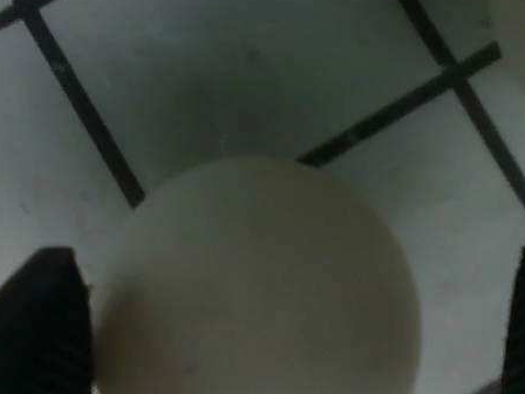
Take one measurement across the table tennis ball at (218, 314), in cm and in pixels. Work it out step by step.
Real size ≈ 3.6 cm
Opposite edges: (95, 314), (418, 314)
Apparent size = 418 − 95 = 323 px
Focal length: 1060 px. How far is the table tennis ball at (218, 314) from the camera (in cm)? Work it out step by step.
Depth = focal length × real size ÷ apparent size = 1060 × 3.6 ÷ 323 = 11.8 cm
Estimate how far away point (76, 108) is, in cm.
14.7
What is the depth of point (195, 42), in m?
0.149
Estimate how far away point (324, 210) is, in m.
0.119
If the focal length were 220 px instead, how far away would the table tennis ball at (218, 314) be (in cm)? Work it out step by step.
Depth = focal length × real size ÷ apparent size = 220 × 3.6 ÷ 323 = 2.5 cm
